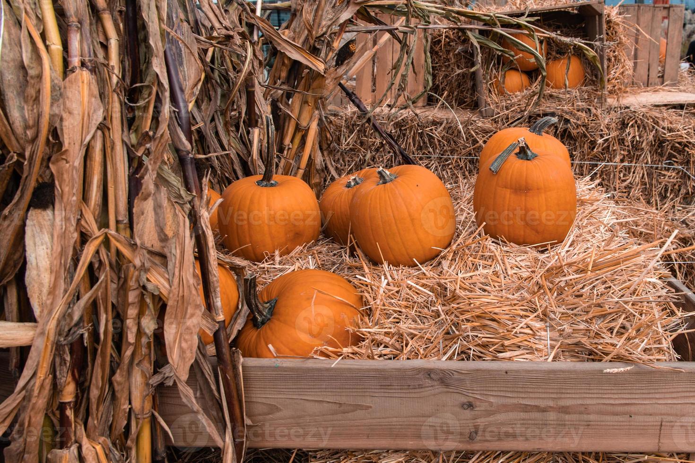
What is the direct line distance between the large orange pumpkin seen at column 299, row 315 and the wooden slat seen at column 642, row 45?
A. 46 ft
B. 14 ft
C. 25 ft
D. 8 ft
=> D.
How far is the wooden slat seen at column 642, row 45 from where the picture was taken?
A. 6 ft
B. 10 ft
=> B.
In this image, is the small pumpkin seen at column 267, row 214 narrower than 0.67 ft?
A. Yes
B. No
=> B.
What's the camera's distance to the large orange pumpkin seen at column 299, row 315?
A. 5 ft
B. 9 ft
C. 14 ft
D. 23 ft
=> A.
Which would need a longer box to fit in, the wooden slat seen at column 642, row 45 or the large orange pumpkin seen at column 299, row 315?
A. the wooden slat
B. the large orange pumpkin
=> A.
